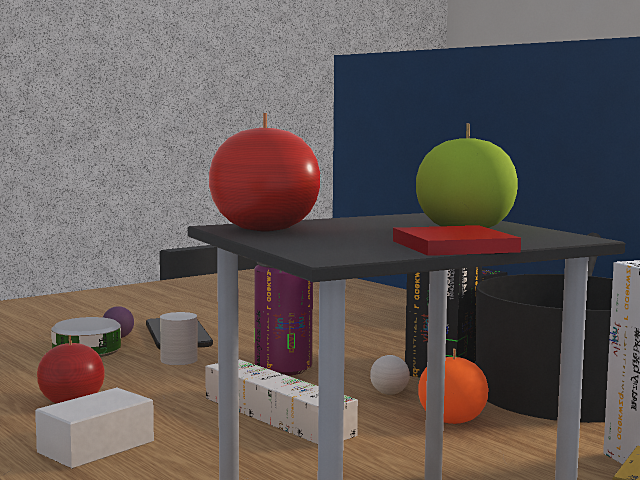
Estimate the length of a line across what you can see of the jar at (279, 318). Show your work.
Actual size ≈ 6.7 cm
Edges: (254, 318), (312, 318)
Size in pixels = 312 − 254 = 58 px
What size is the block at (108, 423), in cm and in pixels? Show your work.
Actual size ≈ 10.3 cm
Edges: (37, 443), (152, 412)
Size in pixels = √((152 − 37)² + (443 − 412)²) = 119 px
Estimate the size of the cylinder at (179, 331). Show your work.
Actual size ≈ 6.3 cm
Edges: (179, 312), (179, 364)
Size in pixels = 364 − 312 = 52 px
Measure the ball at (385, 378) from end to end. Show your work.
Actual size ≈ 4.1 cm
Edges: (376, 388), (403, 361)
Size in pixels = √((403 − 376)² + (388 − 361)²) = 38 px
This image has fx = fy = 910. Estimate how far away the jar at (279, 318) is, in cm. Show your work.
Distance = focal length × actual size ÷ size in pixels = 910 × 6.7 ÷ 58 = 105.1 cm
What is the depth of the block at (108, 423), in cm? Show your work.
Distance = focal length × actual size ÷ size in pixels = 910 × 10.3 ÷ 119 = 78.8 cm
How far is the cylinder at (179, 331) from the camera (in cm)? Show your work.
Distance = focal length × actual size ÷ size in pixels = 910 × 6.3 ÷ 52 = 110.2 cm
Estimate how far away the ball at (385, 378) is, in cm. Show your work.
Distance = focal length × actual size ÷ size in pixels = 910 × 4.1 ÷ 38 = 98.2 cm
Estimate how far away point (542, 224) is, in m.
1.481
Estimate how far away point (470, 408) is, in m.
0.880
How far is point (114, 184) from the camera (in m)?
4.242
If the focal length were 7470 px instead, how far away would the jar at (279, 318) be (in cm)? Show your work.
Distance = focal length × actual size ÷ size in pixels = 7470 × 6.7 ÷ 58 = 862.9 cm
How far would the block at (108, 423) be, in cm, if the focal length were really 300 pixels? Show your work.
Distance = focal length × actual size ÷ size in pixels = 300 × 10.3 ÷ 119 = 26.0 cm
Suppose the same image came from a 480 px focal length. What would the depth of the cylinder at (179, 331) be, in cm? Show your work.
Distance = focal length × actual size ÷ size in pixels = 480 × 6.3 ÷ 52 = 58.2 cm
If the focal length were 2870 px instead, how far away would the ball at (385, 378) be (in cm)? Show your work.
Distance = focal length × actual size ÷ size in pixels = 2870 × 4.1 ÷ 38 = 309.7 cm
